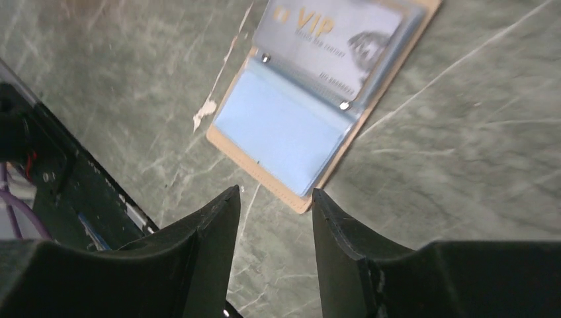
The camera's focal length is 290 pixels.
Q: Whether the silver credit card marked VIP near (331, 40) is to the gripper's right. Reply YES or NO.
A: YES
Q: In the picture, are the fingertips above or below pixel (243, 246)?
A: above
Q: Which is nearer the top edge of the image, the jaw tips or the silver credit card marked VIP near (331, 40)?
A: the silver credit card marked VIP near (331, 40)
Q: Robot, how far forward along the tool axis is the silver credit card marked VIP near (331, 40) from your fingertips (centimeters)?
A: 9
